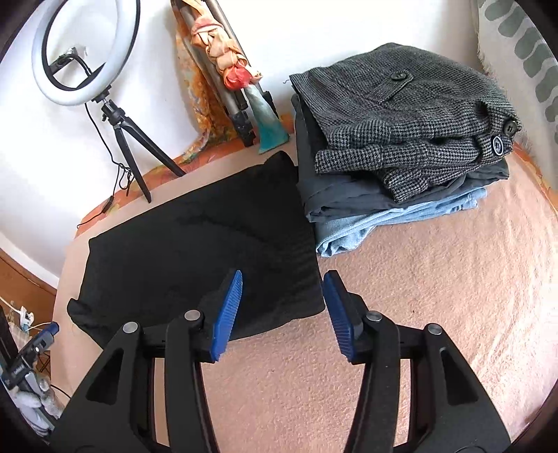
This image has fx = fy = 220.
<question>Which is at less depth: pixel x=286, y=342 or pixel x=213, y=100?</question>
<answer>Pixel x=286, y=342.</answer>
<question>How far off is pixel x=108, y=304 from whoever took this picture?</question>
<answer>Approx. 22.9 cm.</answer>
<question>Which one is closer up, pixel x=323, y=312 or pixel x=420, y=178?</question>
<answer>Pixel x=420, y=178.</answer>
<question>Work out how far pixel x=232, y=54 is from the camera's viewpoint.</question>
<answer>Approx. 20.6 cm.</answer>
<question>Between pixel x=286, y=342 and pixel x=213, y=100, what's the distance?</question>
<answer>Approx. 35.1 cm.</answer>
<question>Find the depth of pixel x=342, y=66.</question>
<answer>Approx. 19.4 cm.</answer>
